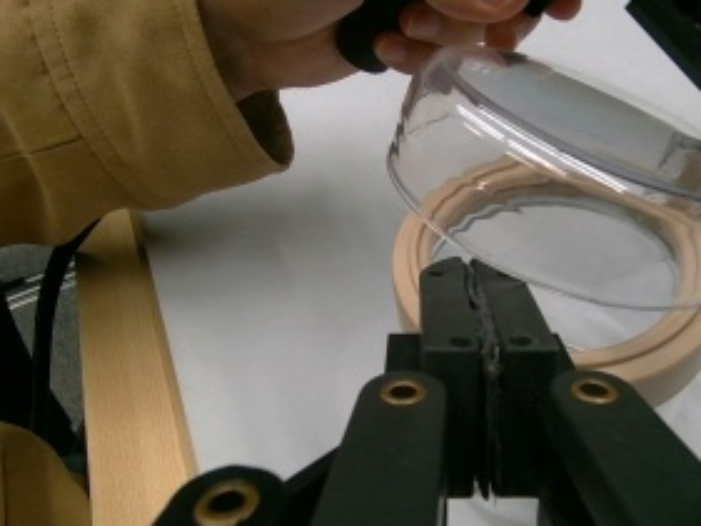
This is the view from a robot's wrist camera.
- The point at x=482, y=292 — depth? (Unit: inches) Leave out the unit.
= 3.6
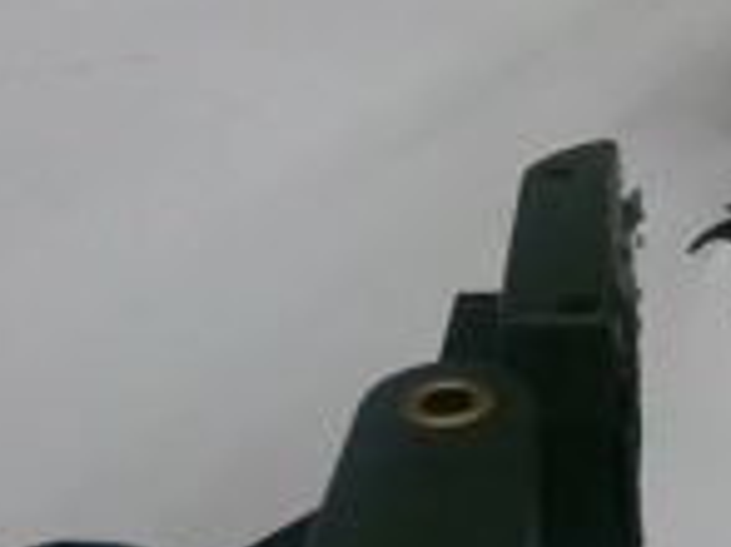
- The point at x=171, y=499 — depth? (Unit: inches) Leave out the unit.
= 8.8
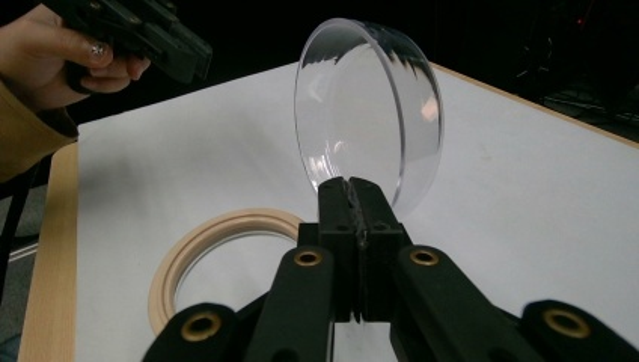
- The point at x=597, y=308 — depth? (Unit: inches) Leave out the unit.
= 8.3
